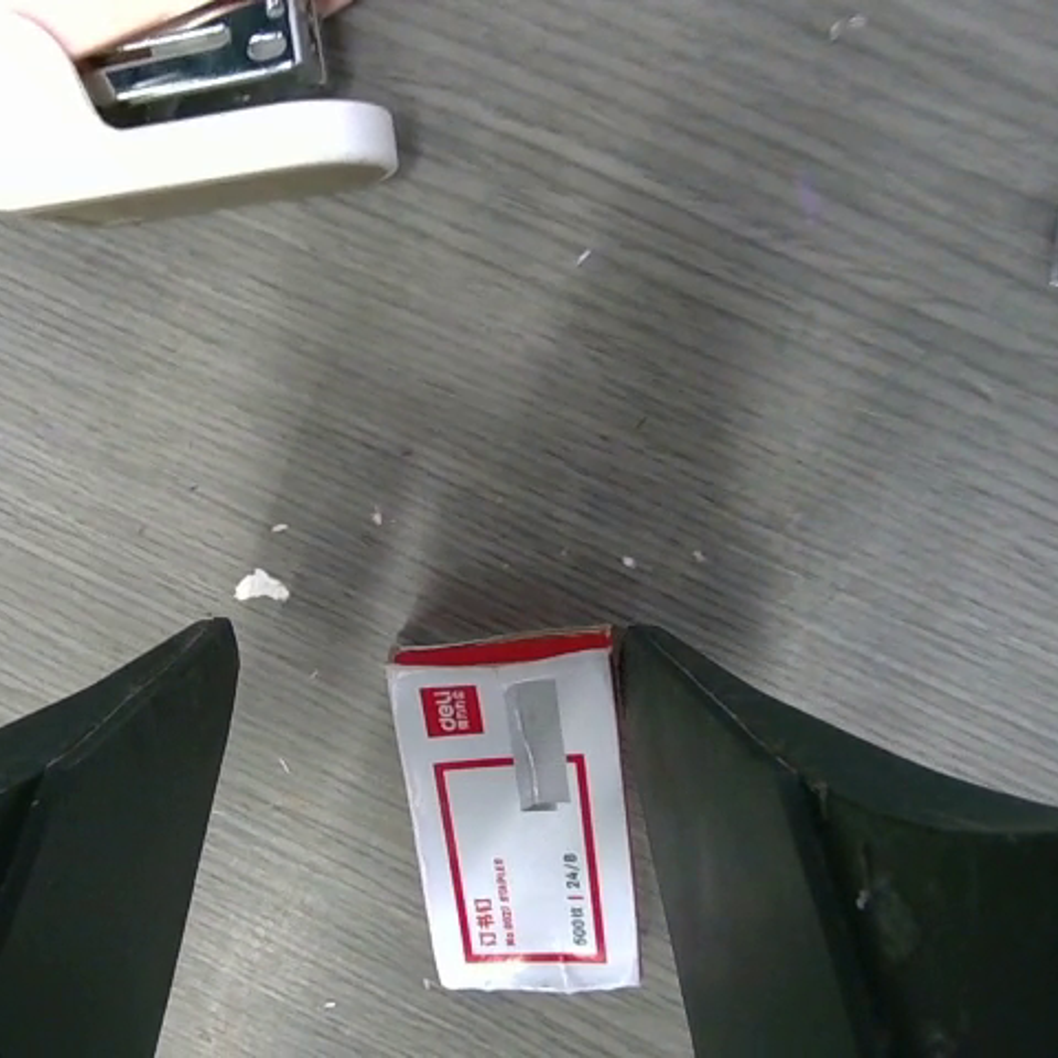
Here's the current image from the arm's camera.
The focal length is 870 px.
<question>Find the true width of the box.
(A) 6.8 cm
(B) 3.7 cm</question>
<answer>B</answer>
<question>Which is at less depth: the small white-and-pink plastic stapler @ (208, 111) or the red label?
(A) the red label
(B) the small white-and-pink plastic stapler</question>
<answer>B</answer>
